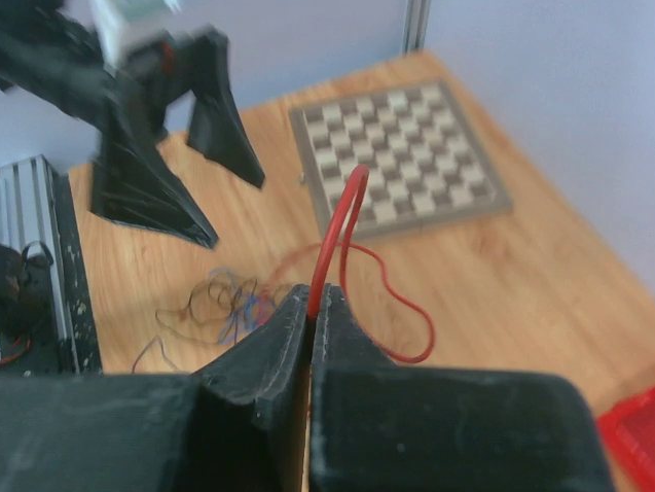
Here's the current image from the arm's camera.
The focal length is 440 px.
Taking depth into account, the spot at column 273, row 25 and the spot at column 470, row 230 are 46.9 centimetres apart.
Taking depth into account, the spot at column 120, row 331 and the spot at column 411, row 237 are 42.7 centimetres apart.
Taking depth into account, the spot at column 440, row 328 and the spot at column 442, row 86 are 43.8 centimetres apart.
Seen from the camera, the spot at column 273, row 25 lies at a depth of 73.7 centimetres.
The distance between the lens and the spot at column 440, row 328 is 57.8 centimetres.
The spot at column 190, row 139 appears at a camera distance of 37.7 centimetres.
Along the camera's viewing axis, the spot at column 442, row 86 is 77.3 centimetres out.
